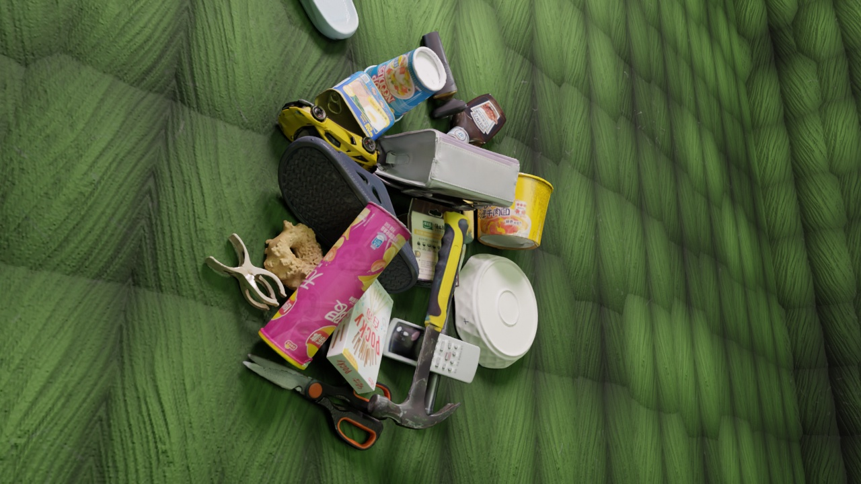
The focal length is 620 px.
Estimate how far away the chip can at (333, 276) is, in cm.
75.5
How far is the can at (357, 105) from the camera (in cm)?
91.8
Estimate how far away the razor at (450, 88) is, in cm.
109.7
